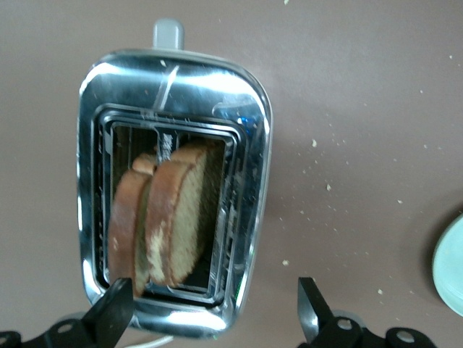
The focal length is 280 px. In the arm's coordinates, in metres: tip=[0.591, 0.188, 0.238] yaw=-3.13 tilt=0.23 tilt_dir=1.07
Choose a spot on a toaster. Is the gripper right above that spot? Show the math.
Toaster: pixel (173, 83)
Where the gripper would land: (230, 231)
Error right in the picture ≈ -0.038 m
Error up in the picture ≈ 0.113 m
Picture right, in the arm's axes = (cos(yaw), sin(yaw)) = (cos(-3.13), sin(-3.13)) = (-1.000, -0.012)
Picture up, in the arm's axes = (-sin(yaw), cos(yaw)) = (0.012, -1.000)
Move = error right × picture right + error up × picture up = -0.038 × (-1.000, -0.012) + 0.113 × (0.012, -1.000) = (0.039, -0.113) m
Goal = tip + move = (0.591, 0.188) + (0.039, -0.113) = (0.630, 0.075) m
Length of the move = √(0.039² + (-0.113)²) = 0.120 m
Lined up (within 0.02 m)? 0.120 ≥ 0.02, so no
